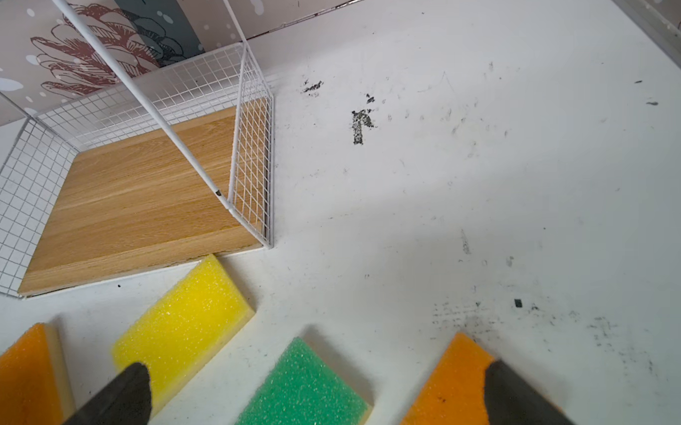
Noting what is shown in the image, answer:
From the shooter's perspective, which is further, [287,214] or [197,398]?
[287,214]

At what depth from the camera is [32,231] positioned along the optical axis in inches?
16.17

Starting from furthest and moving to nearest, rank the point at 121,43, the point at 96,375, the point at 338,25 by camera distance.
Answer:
the point at 121,43 → the point at 338,25 → the point at 96,375

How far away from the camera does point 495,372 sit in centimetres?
9.5

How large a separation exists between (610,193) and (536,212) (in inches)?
2.16

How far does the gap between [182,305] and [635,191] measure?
1.238ft

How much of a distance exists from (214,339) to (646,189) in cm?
35.4

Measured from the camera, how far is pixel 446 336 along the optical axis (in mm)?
260

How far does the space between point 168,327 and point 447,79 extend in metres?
0.359

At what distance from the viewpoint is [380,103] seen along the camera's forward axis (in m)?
0.375

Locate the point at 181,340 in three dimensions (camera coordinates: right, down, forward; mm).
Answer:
(-133, 99, 280)

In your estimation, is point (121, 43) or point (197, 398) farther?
point (121, 43)

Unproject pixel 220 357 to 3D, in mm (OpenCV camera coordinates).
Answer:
(-102, 114, 286)

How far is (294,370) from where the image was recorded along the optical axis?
0.825 ft

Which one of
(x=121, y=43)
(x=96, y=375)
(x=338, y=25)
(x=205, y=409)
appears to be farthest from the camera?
(x=121, y=43)

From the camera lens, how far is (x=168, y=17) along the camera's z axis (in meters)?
0.491

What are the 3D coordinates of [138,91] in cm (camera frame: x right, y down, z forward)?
(-10.5, -5.9, 16.3)

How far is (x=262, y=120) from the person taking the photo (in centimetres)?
38.8

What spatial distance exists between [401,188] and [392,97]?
0.113 meters

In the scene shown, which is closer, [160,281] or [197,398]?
[197,398]

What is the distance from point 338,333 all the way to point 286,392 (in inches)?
2.18

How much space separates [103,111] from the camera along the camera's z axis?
1.646ft

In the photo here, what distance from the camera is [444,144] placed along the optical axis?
33.2 centimetres
